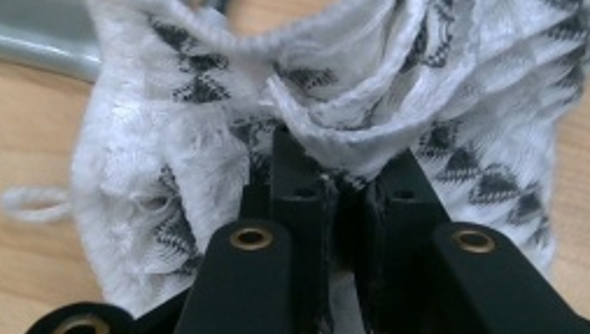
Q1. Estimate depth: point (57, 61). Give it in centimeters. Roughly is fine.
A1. 14 cm.

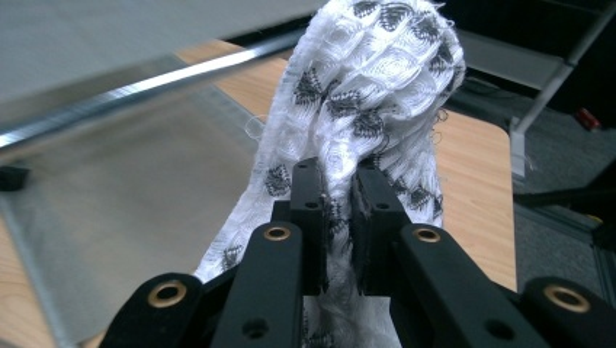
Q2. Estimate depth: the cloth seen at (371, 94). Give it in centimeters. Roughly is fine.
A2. 10 cm.

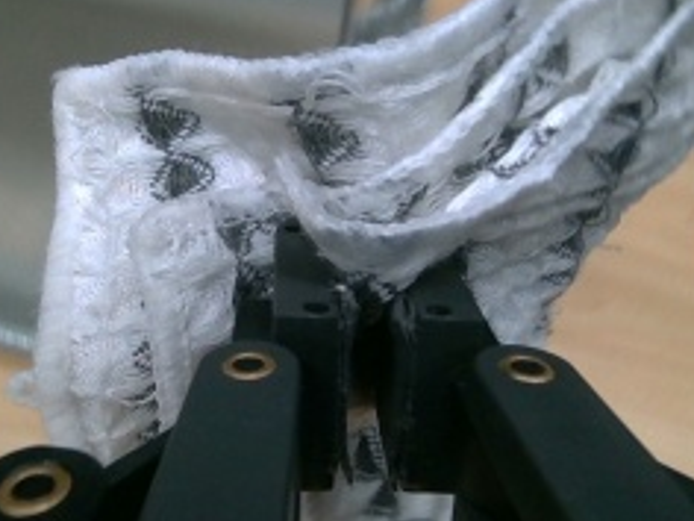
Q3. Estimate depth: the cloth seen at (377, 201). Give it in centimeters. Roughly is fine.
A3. 10 cm.

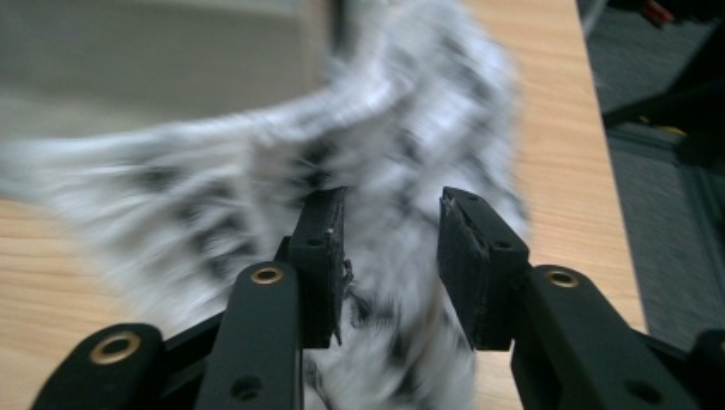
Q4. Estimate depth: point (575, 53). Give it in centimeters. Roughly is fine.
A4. 28 cm.

